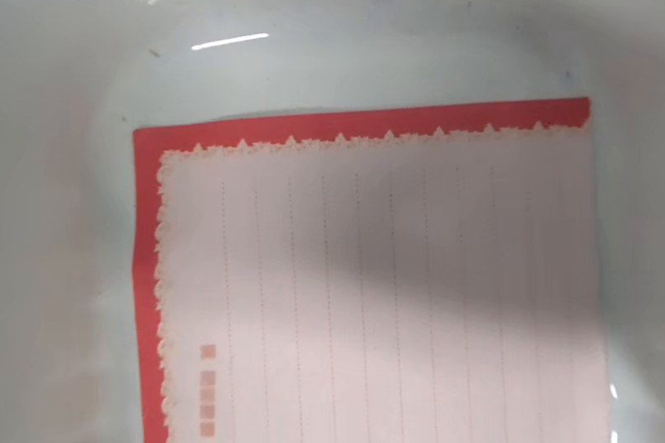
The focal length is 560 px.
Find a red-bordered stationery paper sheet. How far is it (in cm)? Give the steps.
Position in the image: (374, 389)
Edges: (143, 411), (607, 389)
Size in the image = √((607 - 143)² + (411 - 389)²) = 465 px
Actual size ≈ 12.6 cm
Depth = focal length × actual size / size in the image = 560 × 12.6 / 465 = 15.2 cm
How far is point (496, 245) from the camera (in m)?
0.151
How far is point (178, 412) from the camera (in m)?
0.153
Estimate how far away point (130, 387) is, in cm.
15.5
